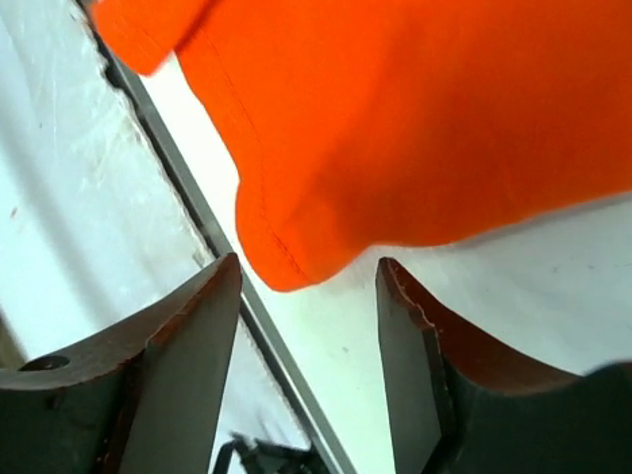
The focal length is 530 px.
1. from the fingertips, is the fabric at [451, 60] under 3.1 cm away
no
